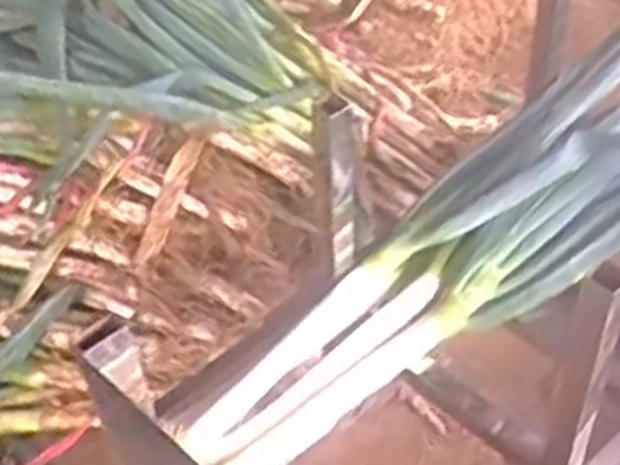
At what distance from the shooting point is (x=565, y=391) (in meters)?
1.04

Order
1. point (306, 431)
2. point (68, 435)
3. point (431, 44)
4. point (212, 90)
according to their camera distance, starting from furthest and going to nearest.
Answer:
point (431, 44) → point (212, 90) → point (68, 435) → point (306, 431)

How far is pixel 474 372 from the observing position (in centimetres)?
118.1

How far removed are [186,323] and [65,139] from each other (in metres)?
0.28

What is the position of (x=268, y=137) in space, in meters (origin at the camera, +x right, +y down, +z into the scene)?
(-0.049, -0.113, 1.200)

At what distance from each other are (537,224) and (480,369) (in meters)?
0.25

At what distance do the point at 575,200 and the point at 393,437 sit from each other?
0.33 meters

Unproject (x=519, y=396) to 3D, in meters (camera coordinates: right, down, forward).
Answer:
(0.254, 0.199, 1.173)

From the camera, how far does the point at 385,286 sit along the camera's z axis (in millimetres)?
945

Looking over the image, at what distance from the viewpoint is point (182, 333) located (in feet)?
3.60

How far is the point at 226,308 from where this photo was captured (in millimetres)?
1117

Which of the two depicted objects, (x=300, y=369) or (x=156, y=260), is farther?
(x=156, y=260)

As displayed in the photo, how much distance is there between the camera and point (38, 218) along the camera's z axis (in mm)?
1160

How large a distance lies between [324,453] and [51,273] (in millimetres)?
375

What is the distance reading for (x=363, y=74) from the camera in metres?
1.32

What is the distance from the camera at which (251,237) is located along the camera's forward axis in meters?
1.17

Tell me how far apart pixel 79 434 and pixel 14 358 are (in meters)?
0.11

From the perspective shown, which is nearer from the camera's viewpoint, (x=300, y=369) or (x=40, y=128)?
(x=300, y=369)

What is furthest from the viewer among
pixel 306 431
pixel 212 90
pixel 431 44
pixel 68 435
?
pixel 431 44

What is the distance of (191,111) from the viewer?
3.837 ft

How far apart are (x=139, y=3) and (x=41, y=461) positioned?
0.54 m

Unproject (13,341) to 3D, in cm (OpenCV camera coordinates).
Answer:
(-32.2, 11.9, 109.1)
